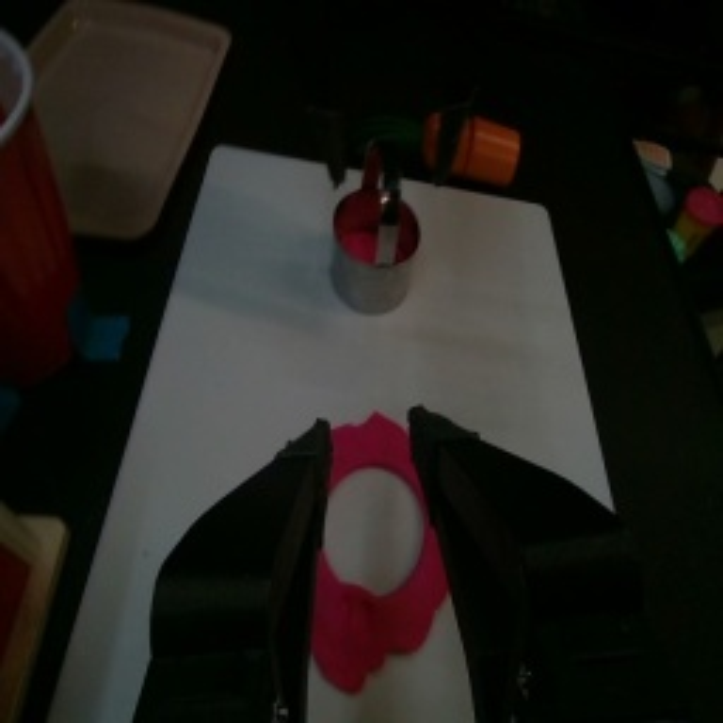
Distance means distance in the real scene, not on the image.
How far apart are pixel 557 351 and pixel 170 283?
0.248m

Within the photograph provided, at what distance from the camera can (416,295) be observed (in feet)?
0.949

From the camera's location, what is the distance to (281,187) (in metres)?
0.318

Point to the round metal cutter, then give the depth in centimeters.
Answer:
(377, 261), 26.4 centimeters

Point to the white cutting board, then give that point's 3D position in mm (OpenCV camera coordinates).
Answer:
(269, 312), at (-58, -25, 268)

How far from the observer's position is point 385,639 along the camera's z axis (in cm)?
20.2

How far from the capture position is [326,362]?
0.257m

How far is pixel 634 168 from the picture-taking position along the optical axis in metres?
0.400

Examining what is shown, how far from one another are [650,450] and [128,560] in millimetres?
290

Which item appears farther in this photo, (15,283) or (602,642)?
(15,283)

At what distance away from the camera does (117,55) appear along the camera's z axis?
0.371 meters

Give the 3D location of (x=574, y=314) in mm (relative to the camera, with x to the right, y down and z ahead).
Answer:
(146, -28, 306)

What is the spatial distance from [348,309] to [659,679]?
0.228 metres

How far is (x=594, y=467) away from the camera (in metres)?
0.252

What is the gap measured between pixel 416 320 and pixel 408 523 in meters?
0.098

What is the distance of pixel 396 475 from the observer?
23.7cm

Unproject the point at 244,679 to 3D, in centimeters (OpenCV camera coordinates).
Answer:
(-1.9, 3.6, 6.8)

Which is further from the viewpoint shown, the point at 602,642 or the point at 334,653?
the point at 334,653

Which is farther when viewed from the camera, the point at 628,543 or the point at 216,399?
the point at 216,399

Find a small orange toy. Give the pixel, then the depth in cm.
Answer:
(475, 142), 33.4 cm
